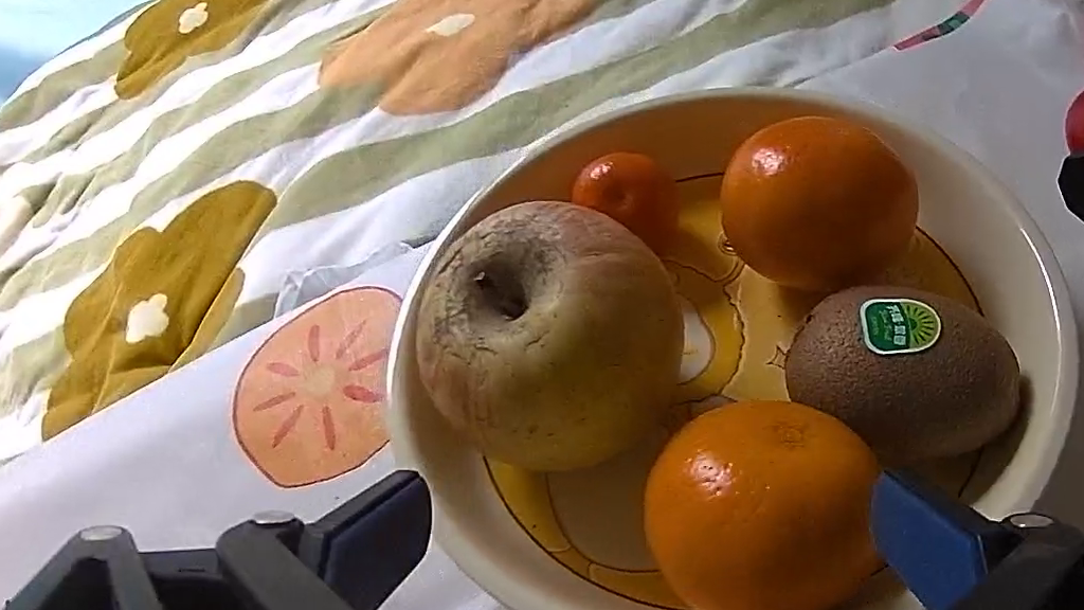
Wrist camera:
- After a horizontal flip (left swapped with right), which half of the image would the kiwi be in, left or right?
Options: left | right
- left
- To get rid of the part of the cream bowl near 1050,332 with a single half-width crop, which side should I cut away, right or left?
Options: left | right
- right
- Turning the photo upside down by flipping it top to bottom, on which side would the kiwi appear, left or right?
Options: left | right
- right
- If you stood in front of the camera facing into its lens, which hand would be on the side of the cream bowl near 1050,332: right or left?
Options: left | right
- left
